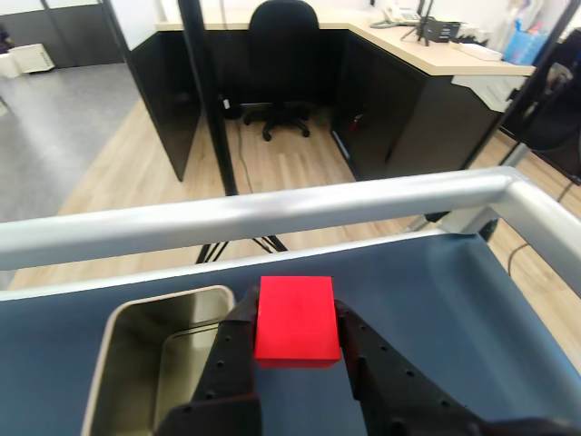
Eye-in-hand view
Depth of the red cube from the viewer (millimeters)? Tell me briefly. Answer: The depth of the red cube is 113 mm.
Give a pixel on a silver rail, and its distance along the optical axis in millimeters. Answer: (x=271, y=213), 203 mm
